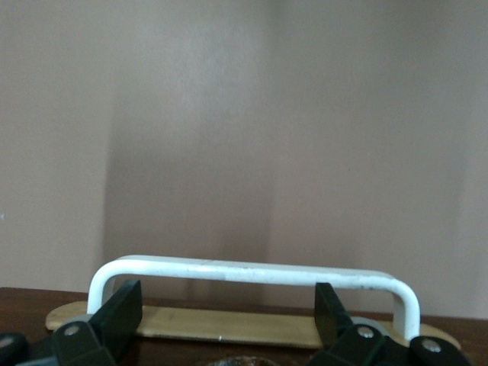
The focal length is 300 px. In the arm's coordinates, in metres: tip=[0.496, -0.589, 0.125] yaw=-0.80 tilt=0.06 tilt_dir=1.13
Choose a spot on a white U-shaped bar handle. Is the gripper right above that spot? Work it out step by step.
White U-shaped bar handle: pixel (252, 271)
Spot straight below the gripper: (239, 242)
Offset right in the picture ≈ 0.014 m
Offset up in the picture ≈ 0.020 m (as if seen from straight overhead; perspective puts the point's pixel below the landing spot)
Picture right, in the arm's axes = (cos(yaw), sin(yaw)) = (cos(-0.80), sin(-0.80)) = (0.697, -0.717)
Picture up, in the arm's axes = (-sin(yaw), cos(yaw)) = (0.717, 0.697)
Move = offset right * picture right + offset up * picture up = 0.014 * (0.697, -0.717) + 0.020 * (0.717, 0.697) = (0.024, 0.004) m
Target = tip + move = (0.496, -0.589) + (0.024, 0.004) = (0.520, -0.585) m
Distance to move = sqrt(0.024^2 + 0.004^2) = 0.024 m
Lined up (within 0.02 m)? 0.024 >= 0.02, so no
